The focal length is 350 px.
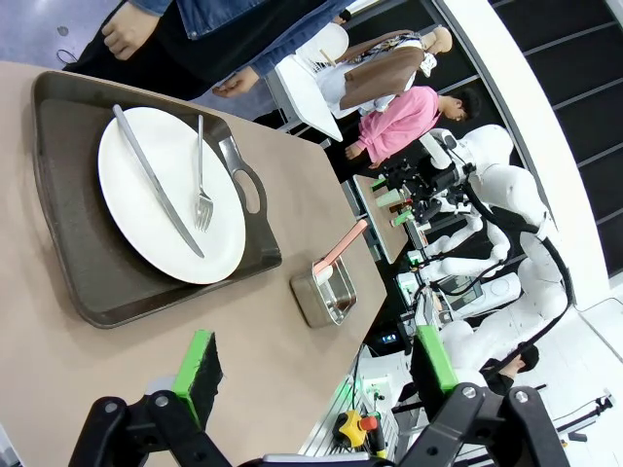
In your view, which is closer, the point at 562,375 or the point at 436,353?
the point at 436,353

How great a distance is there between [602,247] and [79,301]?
4584 mm

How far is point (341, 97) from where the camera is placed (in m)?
1.968

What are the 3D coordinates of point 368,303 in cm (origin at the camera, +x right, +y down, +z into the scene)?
(17.0, 18.8, 101.3)

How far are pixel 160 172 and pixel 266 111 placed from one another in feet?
10.388

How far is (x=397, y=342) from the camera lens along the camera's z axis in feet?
9.727

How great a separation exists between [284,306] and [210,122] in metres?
0.345

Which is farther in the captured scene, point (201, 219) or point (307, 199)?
point (307, 199)

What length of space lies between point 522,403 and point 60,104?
1.540 feet

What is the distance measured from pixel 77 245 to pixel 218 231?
0.732 ft

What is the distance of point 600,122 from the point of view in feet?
9.579

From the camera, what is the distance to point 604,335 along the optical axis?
8.258 ft

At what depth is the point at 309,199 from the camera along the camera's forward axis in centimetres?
91.5

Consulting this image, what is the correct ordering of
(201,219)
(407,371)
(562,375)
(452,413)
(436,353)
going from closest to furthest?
(452,413), (436,353), (201,219), (407,371), (562,375)

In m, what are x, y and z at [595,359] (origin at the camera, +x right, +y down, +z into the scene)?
(2.609, 1.107, 2.346)

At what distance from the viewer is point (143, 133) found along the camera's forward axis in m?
0.417

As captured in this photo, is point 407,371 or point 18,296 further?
point 407,371

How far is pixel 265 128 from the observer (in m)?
0.839

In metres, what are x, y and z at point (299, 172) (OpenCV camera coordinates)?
(-0.029, -0.176, 0.931)

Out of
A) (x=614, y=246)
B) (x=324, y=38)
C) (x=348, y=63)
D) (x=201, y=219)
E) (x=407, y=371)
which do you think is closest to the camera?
(x=201, y=219)

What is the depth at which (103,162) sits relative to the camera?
0.335 meters

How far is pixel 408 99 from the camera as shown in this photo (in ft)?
6.097

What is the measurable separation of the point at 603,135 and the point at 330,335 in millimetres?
4219
